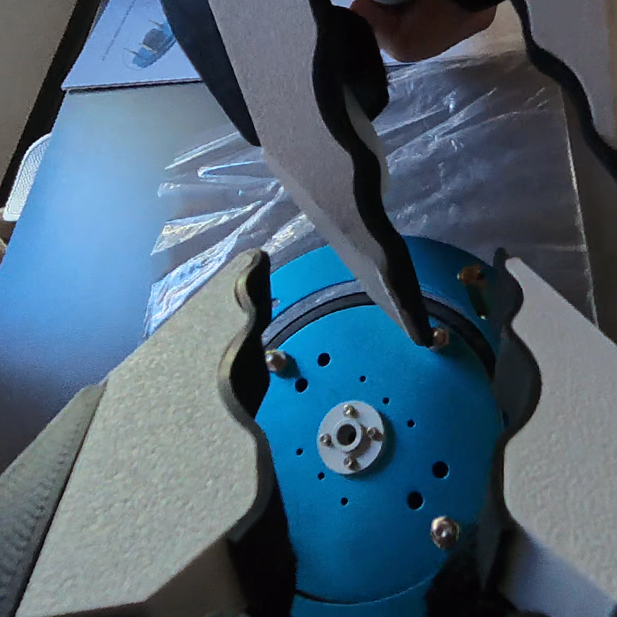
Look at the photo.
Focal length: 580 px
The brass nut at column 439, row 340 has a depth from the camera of 6 in.
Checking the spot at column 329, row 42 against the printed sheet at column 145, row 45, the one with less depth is the spot at column 329, row 42.
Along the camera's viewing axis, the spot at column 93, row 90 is 14 in out.
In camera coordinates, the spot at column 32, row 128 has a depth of 73 in.
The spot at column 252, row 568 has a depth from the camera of 3 in.
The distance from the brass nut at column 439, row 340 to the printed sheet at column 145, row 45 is 11 in.
